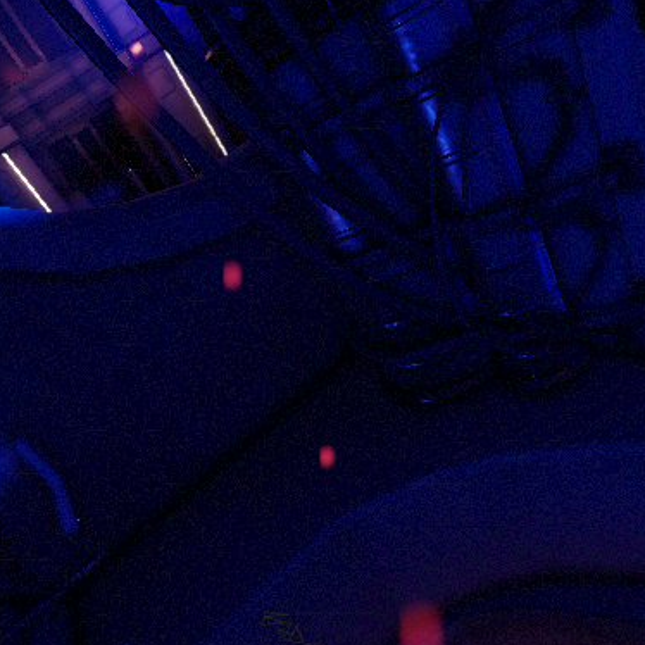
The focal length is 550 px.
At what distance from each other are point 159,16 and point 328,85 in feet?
5.69

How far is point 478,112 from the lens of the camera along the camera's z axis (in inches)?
222

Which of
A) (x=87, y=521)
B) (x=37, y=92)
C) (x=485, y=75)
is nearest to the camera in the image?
(x=485, y=75)

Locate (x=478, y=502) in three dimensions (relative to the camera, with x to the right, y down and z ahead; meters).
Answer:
(1.98, 2.33, 7.00)

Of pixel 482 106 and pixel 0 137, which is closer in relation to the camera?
pixel 482 106

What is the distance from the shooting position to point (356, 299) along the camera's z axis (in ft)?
24.4

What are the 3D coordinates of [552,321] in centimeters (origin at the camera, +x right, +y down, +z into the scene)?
(259, 3, 648)

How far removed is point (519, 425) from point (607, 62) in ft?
12.6

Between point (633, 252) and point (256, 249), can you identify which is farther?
point (256, 249)

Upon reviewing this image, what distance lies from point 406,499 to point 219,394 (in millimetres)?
3638

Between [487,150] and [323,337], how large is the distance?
4.80 meters

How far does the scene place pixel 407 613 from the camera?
786 cm

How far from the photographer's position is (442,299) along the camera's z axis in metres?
7.17

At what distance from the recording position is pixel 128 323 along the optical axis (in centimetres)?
811

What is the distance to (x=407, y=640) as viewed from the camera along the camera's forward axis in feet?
25.6

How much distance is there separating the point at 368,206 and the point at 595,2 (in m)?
2.60

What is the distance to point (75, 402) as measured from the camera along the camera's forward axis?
7859mm

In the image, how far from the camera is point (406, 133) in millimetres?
6556

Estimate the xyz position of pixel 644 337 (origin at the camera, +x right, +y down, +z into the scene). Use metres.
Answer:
(3.69, 0.21, 6.65)

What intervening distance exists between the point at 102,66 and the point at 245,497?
5933mm

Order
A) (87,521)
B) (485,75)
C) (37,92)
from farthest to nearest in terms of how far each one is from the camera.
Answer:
(37,92), (87,521), (485,75)

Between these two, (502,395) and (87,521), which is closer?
(502,395)

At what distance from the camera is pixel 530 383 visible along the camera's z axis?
23.3ft
